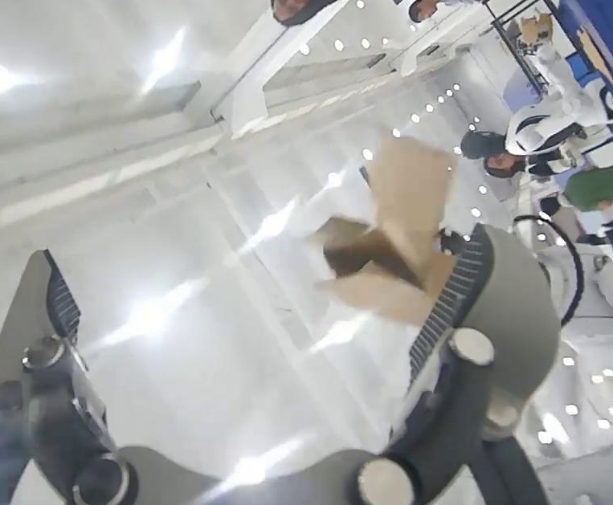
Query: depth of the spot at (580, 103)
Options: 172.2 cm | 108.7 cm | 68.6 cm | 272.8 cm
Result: 172.2 cm
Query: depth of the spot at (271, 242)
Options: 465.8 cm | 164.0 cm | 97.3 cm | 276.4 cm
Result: 465.8 cm
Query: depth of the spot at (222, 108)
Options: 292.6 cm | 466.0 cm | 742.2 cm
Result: 466.0 cm
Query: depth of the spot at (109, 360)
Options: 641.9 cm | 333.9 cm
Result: 333.9 cm
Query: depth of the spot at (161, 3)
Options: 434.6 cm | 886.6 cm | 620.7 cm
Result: 434.6 cm
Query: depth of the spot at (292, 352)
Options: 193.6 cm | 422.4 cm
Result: 422.4 cm
